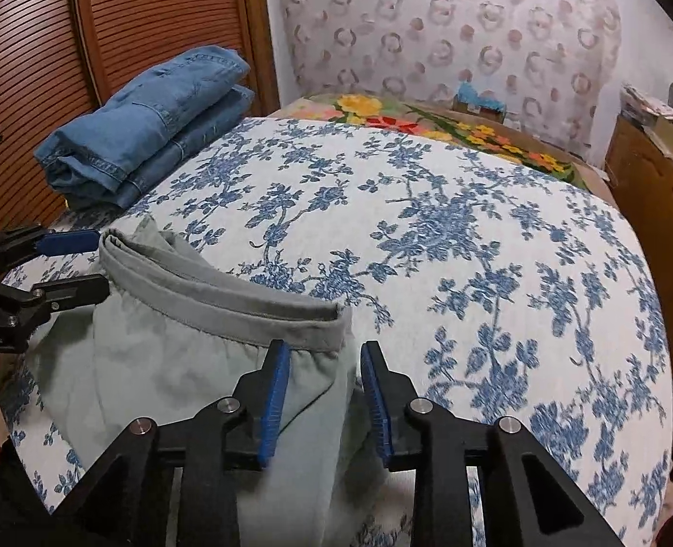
[request] From this vantage point, how far off is the surface at <350, 382>?
[reply] Roughly 13.3 cm.
[request] Please tell me the depth of the surface at <483, 103> as seen from the camera.
[reply] Roughly 153.3 cm.
[request] is the surface at <280, 475> nearer to camera compared to the surface at <219, 233>
Write 1 for yes and 0 for no.
[reply] 1
[request] How far would I have to move to get from the surface at <236, 142> to the surface at <219, 233> in a straight line?
[reply] Roughly 18.8 cm.
[request] The surface at <408, 269> or the surface at <236, 142>, farther from camera?
[reply] The surface at <236, 142>.
[request] From the camera, how far is the surface at <315, 520>?
[reply] Roughly 8.9 cm.
